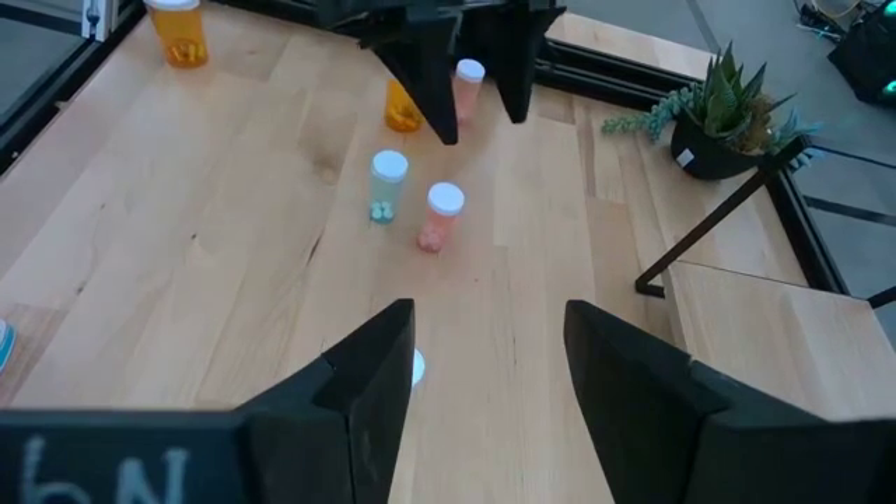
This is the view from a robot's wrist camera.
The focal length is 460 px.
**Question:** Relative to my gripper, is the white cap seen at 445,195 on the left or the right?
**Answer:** left

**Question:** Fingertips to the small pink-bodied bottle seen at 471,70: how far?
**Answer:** 37.6 centimeters

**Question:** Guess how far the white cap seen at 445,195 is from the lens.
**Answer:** 33.4 centimeters

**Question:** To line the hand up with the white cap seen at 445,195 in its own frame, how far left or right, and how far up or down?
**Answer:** 1.3 centimeters to the left, 2.4 centimeters down

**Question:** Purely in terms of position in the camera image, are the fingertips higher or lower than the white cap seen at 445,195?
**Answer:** lower

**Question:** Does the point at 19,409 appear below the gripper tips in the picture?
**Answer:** yes

